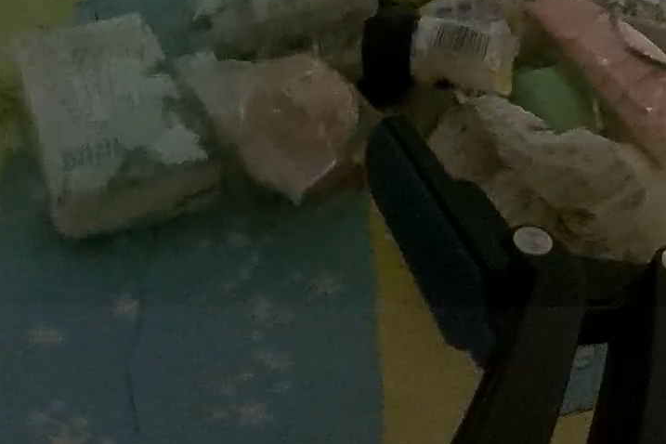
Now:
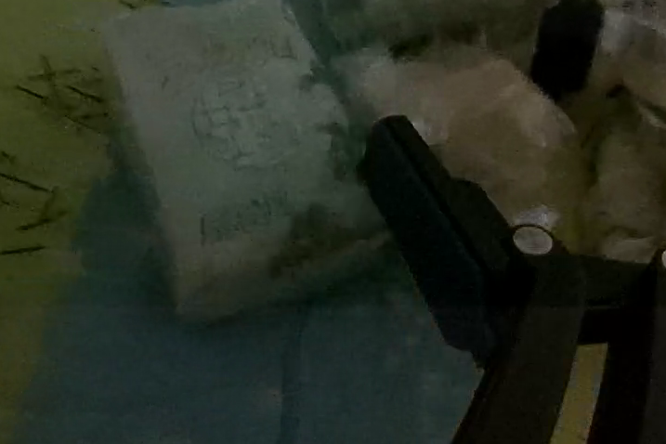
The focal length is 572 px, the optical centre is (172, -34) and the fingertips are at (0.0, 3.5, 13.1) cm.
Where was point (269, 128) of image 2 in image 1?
[114, 98]
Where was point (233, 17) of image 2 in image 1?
[101, 31]
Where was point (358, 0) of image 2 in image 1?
[208, 22]
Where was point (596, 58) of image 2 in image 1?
[412, 55]
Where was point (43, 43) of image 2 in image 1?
out of view
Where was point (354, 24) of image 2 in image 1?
[204, 40]
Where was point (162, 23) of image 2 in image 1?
[50, 37]
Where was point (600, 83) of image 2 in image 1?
[424, 76]
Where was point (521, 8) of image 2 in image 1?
[344, 21]
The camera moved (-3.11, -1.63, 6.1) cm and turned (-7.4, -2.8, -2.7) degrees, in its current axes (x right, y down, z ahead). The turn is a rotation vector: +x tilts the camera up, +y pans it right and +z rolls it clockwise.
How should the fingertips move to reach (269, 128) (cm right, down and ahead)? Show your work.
Match in image 1: (114, 98)
Lens distortion: small
With the camera's turn undone = (114, 98) rotated by (7.4, 2.8, 2.7) degrees = (139, 20)
Disparity in x = 139 - 269 = -130 px
Pixels from centre = 139 - 172 = -33 px
Depth = (focal length * move right - pixels from centre * move ahead) / disparity = (572 * (-3.11) - (-33) * 6.1) / (-130) = (-1778.92 - (-201.3)) / (-130) = -1577.62 / (-130) = 12.1 cm
Right of the camera ~ 2.2 cm
Down from the camera ~ 3.6 cm
Offset = (right, down, depth) - fingertips = (2.2, 3.6, 12.1) - (0.0, 3.5, 13.1) = (2.2, 0.1, -1.0) cm
Would closing now pinch that exact spot? maybe
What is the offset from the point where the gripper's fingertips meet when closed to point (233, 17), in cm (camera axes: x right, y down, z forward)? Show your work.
Match in image 1: (101, 31)
Lens distortion: small
With the camera's turn undone = (101, 31) rotated by (7.4, 2.8, 2.7) degrees = (128, -46)
Disparity in x = 128 - 233 = -105 px
Pixels from centre = 128 - 172 = -44 px
Depth = (focal length * move right - pixels from centre * move ahead) / disparity = (572 * (-3.11) - (-44) * 6.1) / (-105) = (-1778.92 - (-268.4)) / (-105) = -1510.52 / (-105) = 14.4 cm
Right of the camera = (x - centre x) * depth / focal length = (233 - 172) * 14.4 / 572 = 1.5 cm
Down from the camera = (y - centre y) * depth / focal length = (17 - (-34)) * 14.4 / 572 = 1.3 cm
Offset = (right, down, depth) - fingertips = (1.5, 1.3, 14.4) - (0.0, 3.5, 13.1) = (1.5, -2.2, 1.3) cm
Would closing now pinch that exact spot? no
